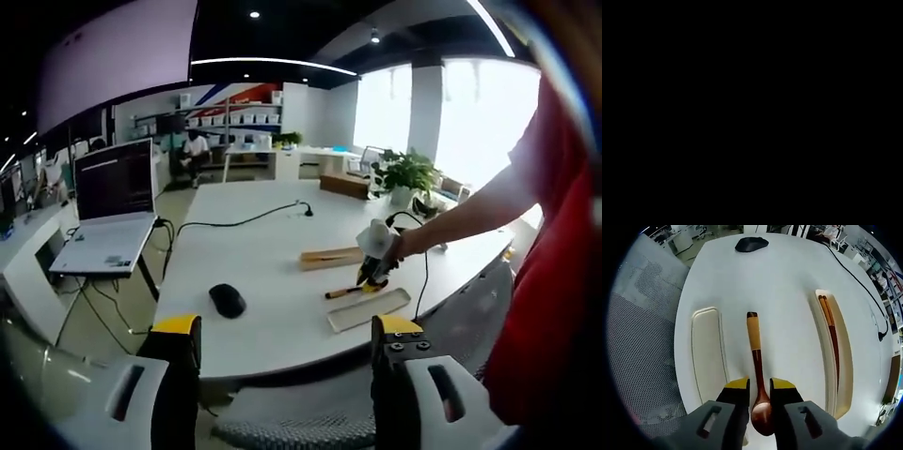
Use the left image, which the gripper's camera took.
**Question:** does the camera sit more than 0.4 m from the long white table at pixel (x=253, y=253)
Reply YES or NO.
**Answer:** YES

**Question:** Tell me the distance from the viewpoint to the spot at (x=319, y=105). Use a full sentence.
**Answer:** The camera sees the spot at (x=319, y=105) at a depth of 5.16 m.

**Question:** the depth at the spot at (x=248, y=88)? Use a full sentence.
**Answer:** The camera's distance to the spot at (x=248, y=88) comes out to 4.68 m.

